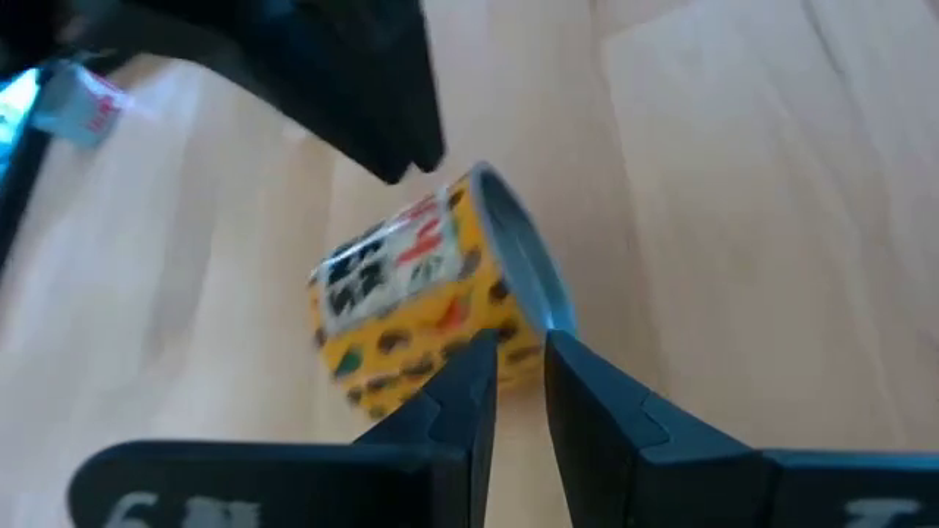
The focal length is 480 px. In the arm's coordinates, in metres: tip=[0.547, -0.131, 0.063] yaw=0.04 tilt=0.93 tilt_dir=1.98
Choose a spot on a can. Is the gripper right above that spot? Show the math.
Can: at (445, 273)
Where the gripper would land: (537, 367)
Error right in the picture ≈ -0.014 m
Error up in the picture ≈ 0.020 m
Picture right, in the arm's axes = (cos(yaw), sin(yaw)) = (cos(0.04), sin(0.04)) = (0.999, 0.040)
Picture up, in the arm's axes = (-sin(yaw), cos(yaw)) = (-0.040, 0.999)
Move = error right × picture right + error up × picture up = -0.014 × (0.999, 0.040) + 0.020 × (-0.040, 0.999) = (-0.015, 0.019) m
Goal = tip + move = (0.547, -0.131) + (-0.015, 0.019) = (0.532, -0.112) m
Length of the move = √((-0.015)² + 0.019²) = 0.024 m
Lined up (within 0.02 m)? 0.024 ≥ 0.02, so no
